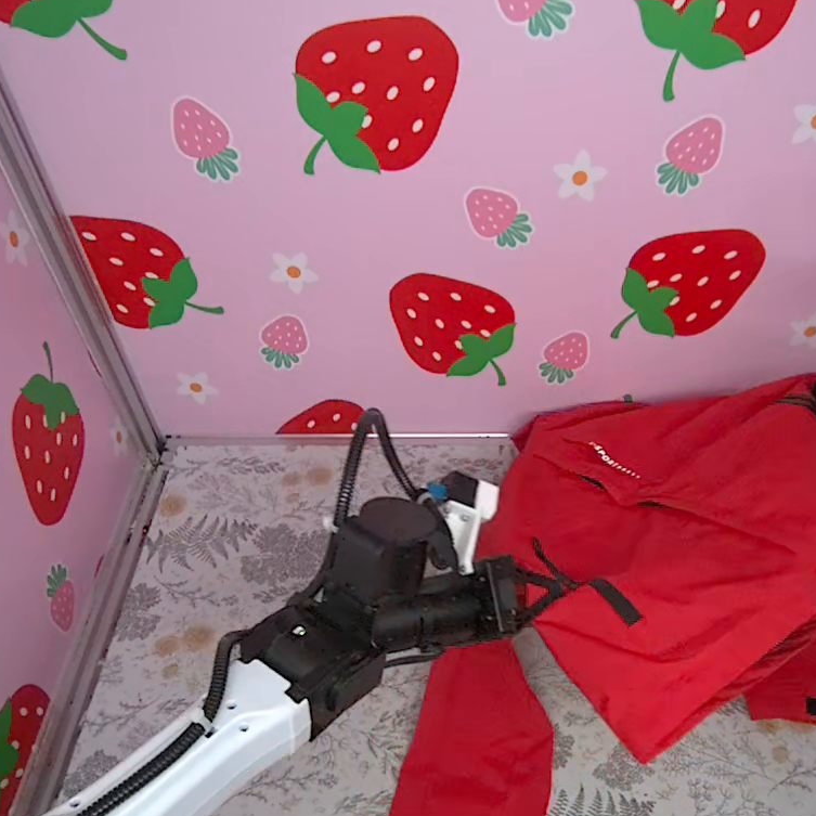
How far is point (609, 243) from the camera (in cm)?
101.9
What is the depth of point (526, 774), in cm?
88.8
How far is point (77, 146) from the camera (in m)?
0.92
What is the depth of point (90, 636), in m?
1.06
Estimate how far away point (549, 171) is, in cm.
94.9
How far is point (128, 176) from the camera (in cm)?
94.8
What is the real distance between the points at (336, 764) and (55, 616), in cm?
42.0
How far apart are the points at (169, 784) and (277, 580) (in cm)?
62.3
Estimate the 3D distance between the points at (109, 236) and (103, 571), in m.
0.46
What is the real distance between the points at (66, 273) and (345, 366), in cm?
37.5
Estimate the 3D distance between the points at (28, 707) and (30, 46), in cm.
73.0
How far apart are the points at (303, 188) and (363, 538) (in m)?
0.59
